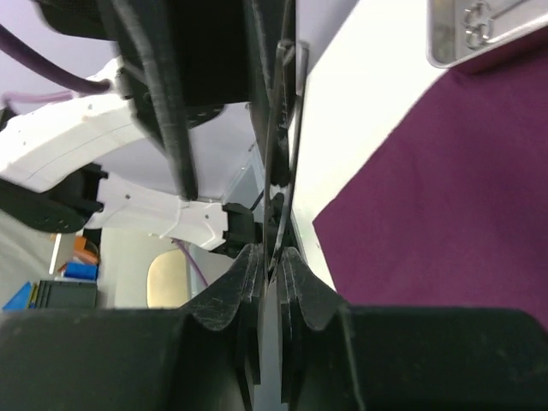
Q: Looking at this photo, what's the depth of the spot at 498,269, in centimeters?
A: ~30.9 centimeters
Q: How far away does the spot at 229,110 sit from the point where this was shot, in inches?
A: ~29.6 inches
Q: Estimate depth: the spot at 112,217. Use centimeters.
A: ~42.9 centimeters
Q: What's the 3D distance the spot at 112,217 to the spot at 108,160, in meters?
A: ~0.406 meters
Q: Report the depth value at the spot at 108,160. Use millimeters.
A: ~777 millimeters
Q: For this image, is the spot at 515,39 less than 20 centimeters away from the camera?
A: no
